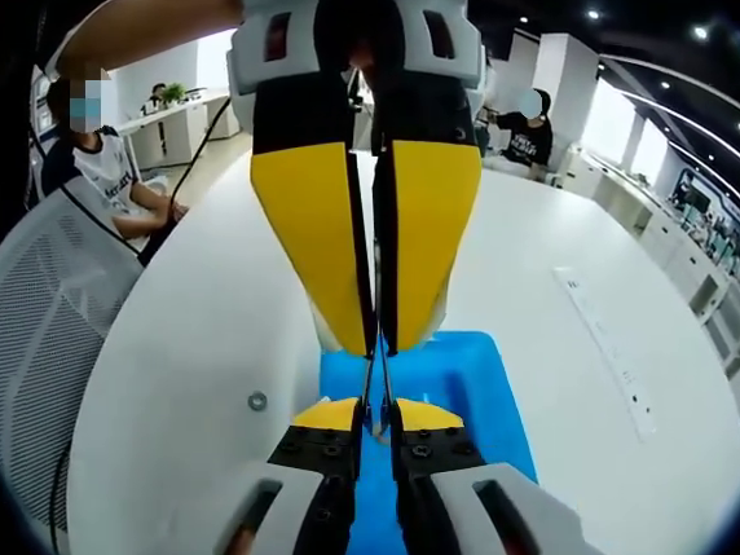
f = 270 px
**Question:** what depth is the blue container at column 462, row 388 at
**Answer:** Approximately 7.8 in

**Question:** Out of the spot at column 282, row 457 and the spot at column 181, row 352, which one is the farther away?
**Answer:** The spot at column 181, row 352

**Question:** Now determine: the washer at column 256, row 401 or the spot at column 568, row 146, which is farther from the camera?
**Answer:** The spot at column 568, row 146

**Question:** What depth does the camera see the spot at column 181, row 122 at?
**Answer:** Approximately 84.3 in

**Question:** distance from camera to the spot at column 190, row 246?
**Answer:** Approximately 12.0 in

**Question:** i need the depth for the spot at column 243, row 190
**Answer:** Approximately 16.9 in

**Question:** Kindly provide the distance between the blue container at column 462, row 388 and the washer at column 256, row 401.
**Answer:** Approximately 6.3 in

**Question:** How much is the distance from the spot at column 181, row 122 to the spot at column 190, row 246?
**Answer:** Approximately 122.6 in

